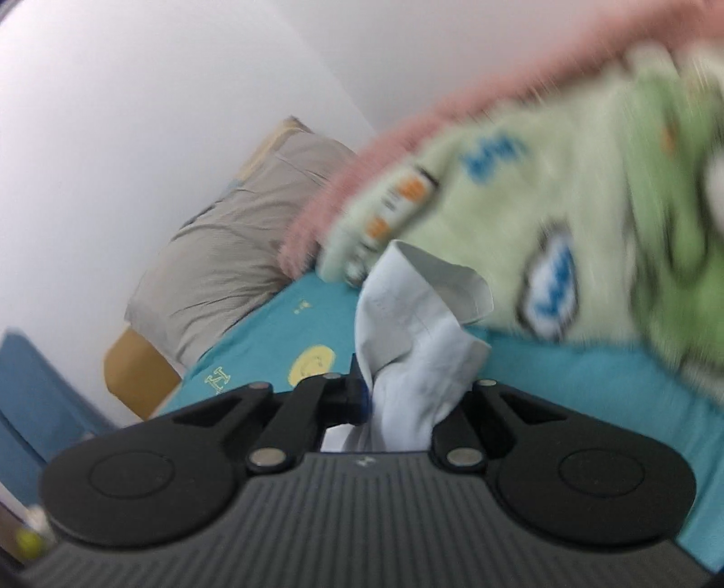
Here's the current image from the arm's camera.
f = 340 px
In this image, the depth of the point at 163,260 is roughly 68.2 cm.
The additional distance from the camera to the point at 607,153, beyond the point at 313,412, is 9.6 cm.
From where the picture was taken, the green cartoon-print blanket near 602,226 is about 17.5 cm away.
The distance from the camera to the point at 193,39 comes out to 69.4 cm.
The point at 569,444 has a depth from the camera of 5.6 cm.
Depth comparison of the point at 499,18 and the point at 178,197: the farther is the point at 178,197.
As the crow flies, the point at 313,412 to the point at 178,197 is 90.2 cm.
